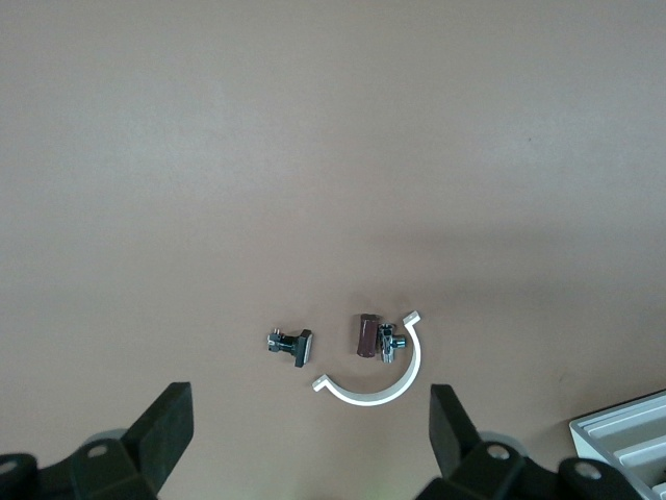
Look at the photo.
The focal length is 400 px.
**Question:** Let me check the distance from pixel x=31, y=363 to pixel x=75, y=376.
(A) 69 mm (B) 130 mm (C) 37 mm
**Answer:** A

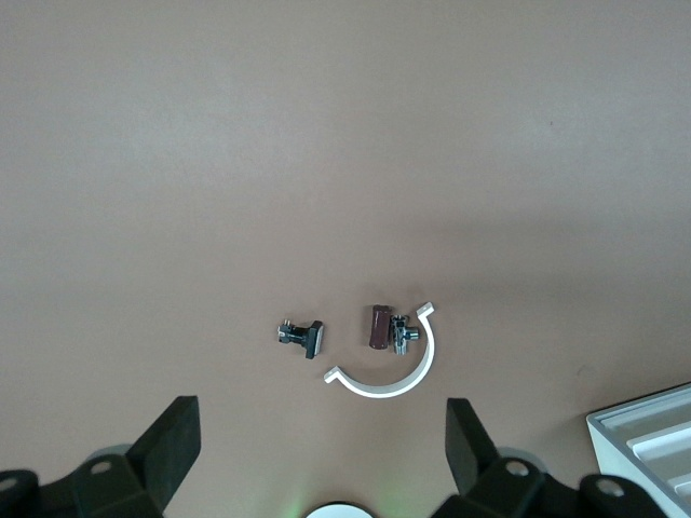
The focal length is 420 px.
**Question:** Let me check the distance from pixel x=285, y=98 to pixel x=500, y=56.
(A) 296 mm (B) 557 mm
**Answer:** A

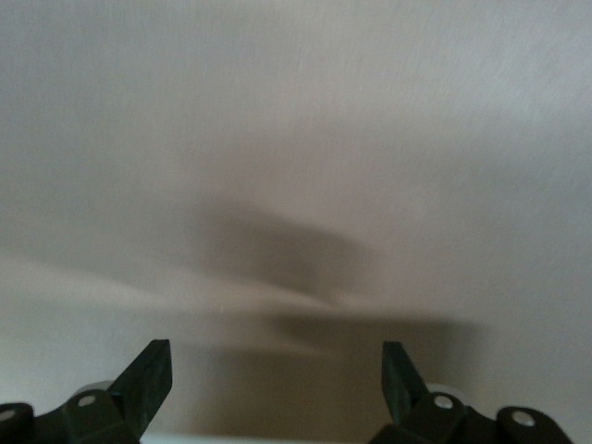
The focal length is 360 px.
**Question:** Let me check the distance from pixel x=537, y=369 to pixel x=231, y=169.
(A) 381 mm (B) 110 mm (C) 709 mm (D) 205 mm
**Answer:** D

